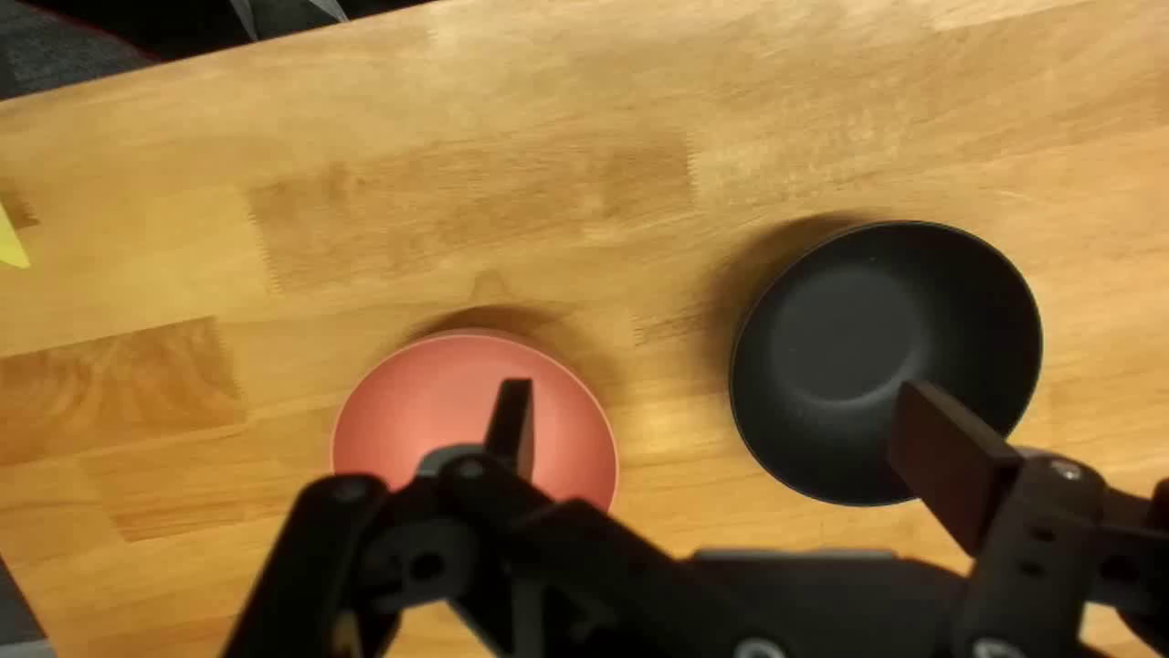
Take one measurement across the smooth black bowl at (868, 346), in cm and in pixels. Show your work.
Physical span ≈ 17.4 cm
Edges: (748, 449), (1018, 272)
Span in the image = √((1018 - 748)² + (449 - 272)²) = 323 px
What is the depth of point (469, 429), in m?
0.462
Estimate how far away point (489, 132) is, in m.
0.399
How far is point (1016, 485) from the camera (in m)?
0.108
